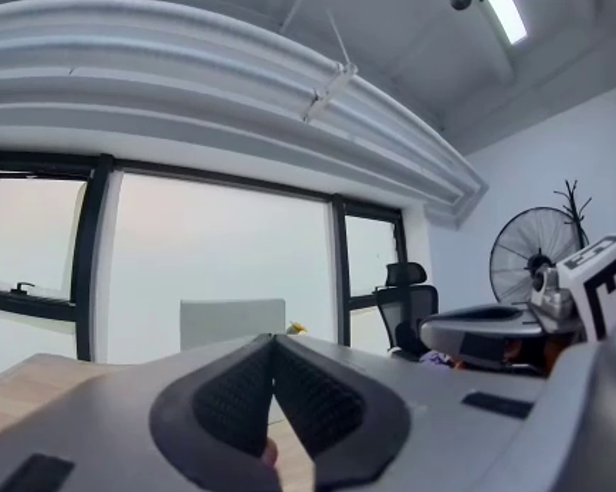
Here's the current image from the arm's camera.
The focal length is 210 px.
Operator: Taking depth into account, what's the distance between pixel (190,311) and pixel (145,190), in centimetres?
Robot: 109.7
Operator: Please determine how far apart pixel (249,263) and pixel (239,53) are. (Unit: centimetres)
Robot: 117.8
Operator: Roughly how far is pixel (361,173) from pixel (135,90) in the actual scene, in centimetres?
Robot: 159.7
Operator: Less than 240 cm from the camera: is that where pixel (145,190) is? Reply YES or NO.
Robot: YES
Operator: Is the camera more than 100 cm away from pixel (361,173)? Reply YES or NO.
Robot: YES
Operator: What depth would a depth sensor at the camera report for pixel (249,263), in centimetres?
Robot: 136.6
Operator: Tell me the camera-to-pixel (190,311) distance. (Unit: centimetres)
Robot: 39.4
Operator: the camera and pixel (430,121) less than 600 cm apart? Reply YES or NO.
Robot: YES
